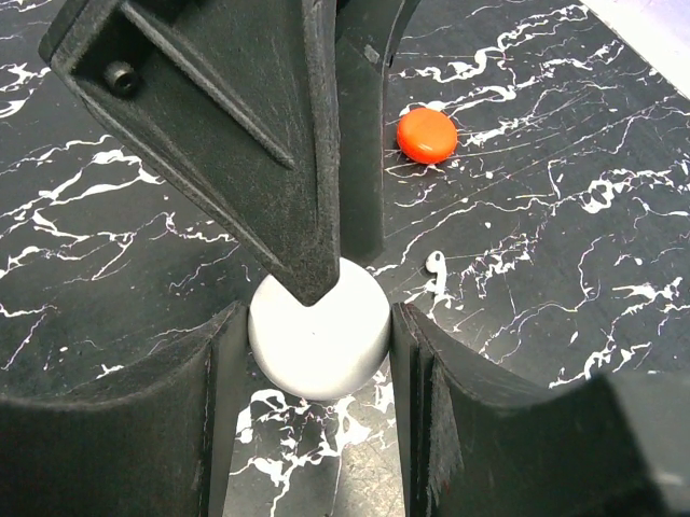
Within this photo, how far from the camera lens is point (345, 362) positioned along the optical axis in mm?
136

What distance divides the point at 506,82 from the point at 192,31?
0.377 meters

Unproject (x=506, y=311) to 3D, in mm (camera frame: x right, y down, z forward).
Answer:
(115, 35, 303)

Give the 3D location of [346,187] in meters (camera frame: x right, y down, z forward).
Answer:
(0.000, -0.029, 0.163)

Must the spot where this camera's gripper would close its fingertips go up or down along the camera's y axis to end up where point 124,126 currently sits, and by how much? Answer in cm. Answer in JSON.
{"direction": "up", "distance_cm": 4.9}

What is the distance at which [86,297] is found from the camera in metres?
0.270

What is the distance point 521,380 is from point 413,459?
0.155 ft

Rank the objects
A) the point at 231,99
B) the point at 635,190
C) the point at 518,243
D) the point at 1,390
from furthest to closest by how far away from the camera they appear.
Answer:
the point at 635,190 → the point at 518,243 → the point at 1,390 → the point at 231,99

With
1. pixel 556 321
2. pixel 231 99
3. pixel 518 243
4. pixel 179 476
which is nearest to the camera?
pixel 179 476

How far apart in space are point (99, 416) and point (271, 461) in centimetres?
21.6

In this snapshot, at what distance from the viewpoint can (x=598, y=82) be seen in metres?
0.420

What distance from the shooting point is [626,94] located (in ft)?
1.369

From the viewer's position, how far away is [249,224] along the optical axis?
110 mm

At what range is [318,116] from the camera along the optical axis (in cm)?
9.9

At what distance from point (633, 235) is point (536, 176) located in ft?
0.301

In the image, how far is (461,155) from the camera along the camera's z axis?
0.357m

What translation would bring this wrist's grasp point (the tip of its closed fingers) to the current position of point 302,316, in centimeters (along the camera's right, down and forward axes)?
(-0.6, 0.0, -1.3)

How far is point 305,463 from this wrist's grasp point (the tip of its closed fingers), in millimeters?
141

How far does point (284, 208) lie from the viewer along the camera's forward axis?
107 millimetres

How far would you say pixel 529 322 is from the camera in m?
0.302

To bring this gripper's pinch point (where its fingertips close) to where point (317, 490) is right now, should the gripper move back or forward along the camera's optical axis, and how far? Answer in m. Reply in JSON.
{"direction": "forward", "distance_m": 0.093}

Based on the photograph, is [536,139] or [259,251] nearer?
[259,251]

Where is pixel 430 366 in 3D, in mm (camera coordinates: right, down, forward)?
(19, 24, 96)

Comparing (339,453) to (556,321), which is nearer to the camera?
(339,453)

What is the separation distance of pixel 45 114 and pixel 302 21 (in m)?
0.325

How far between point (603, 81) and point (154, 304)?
46.0cm

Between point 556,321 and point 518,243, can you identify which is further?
point 518,243
